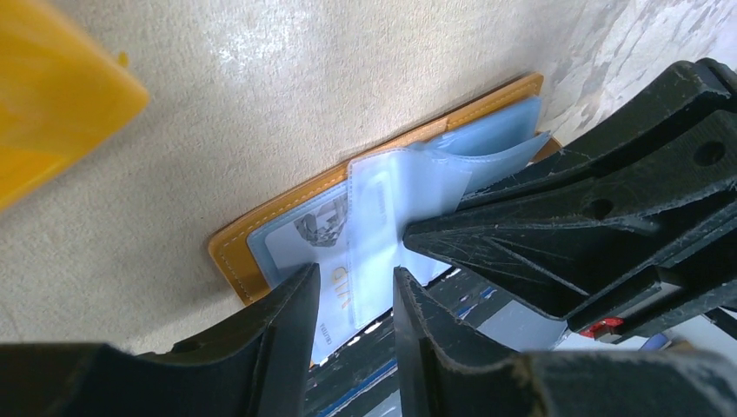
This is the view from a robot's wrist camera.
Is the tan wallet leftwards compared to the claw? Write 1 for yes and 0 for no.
1

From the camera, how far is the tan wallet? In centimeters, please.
12.3

